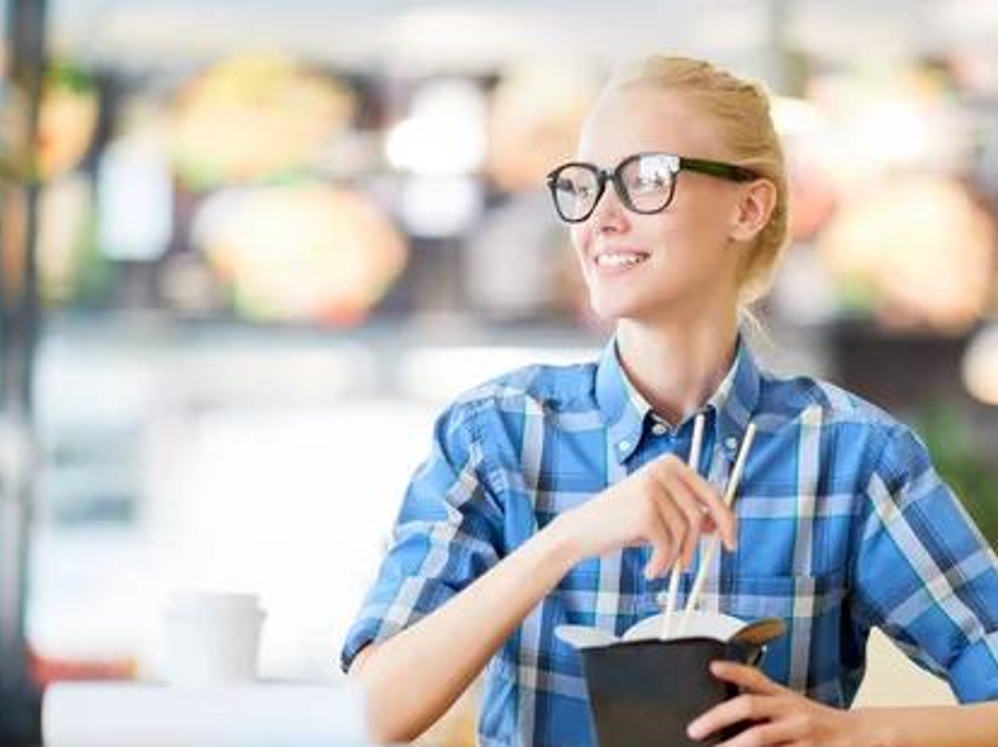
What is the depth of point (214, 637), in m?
2.319
